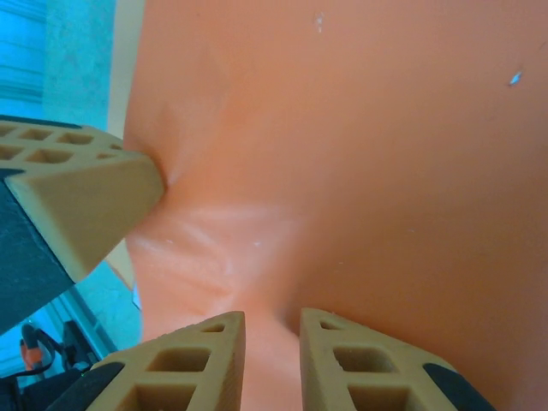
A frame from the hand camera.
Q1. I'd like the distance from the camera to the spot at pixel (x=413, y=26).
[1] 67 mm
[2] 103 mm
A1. 1

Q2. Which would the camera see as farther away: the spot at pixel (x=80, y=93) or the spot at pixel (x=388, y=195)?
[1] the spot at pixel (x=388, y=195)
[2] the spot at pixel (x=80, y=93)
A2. 2

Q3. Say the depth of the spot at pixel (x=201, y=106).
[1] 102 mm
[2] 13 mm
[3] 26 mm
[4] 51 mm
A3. 1

